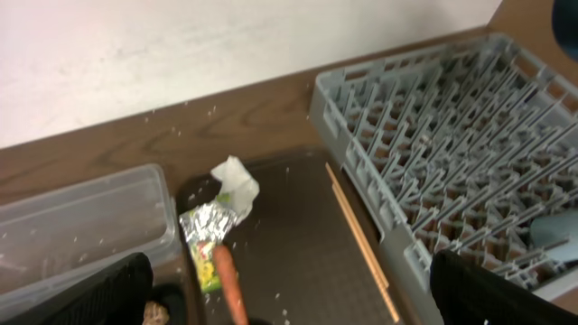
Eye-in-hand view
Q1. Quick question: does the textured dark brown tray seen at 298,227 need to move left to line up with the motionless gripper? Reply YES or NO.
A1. YES

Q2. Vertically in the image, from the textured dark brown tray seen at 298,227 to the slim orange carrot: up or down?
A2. down

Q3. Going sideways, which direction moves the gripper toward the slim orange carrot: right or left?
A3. left

